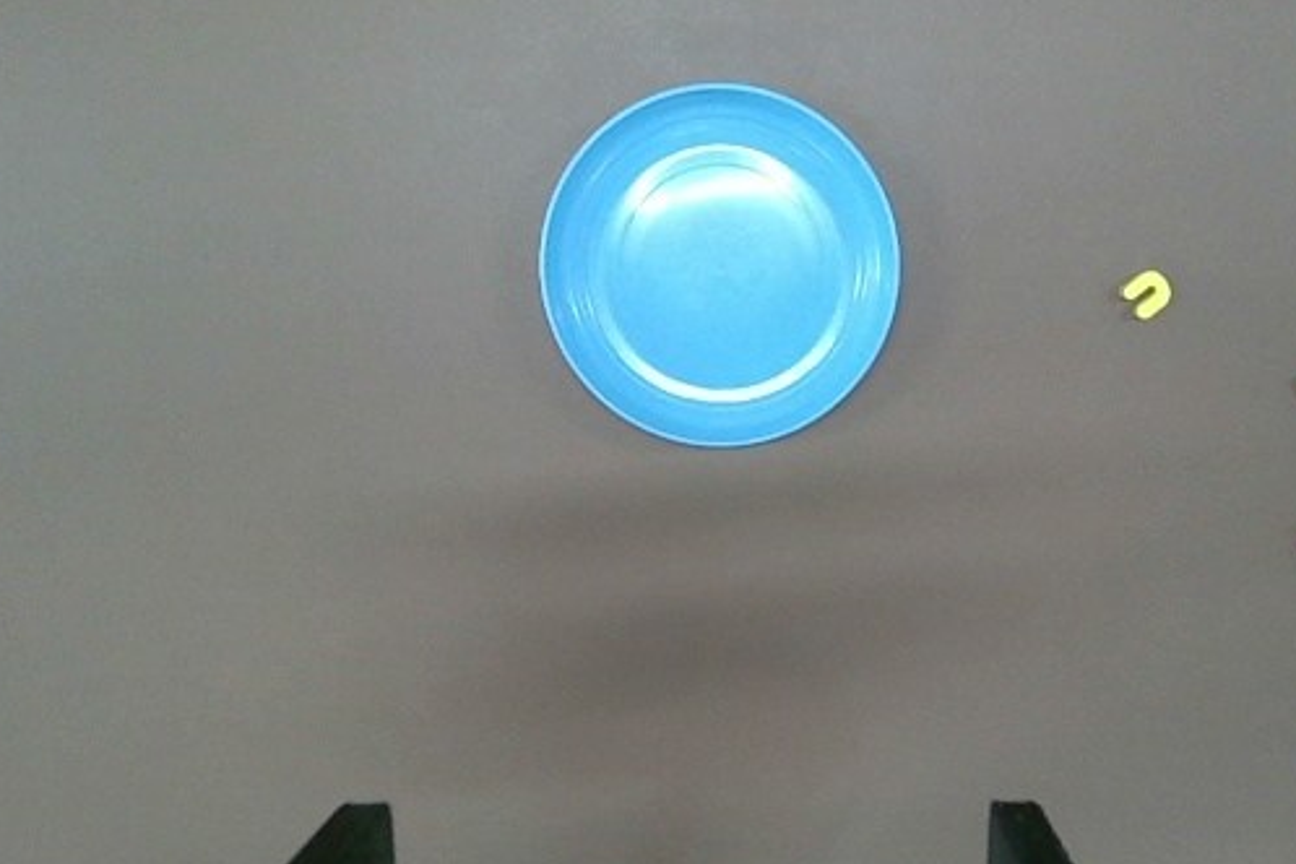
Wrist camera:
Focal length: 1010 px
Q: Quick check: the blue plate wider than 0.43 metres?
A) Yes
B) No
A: B
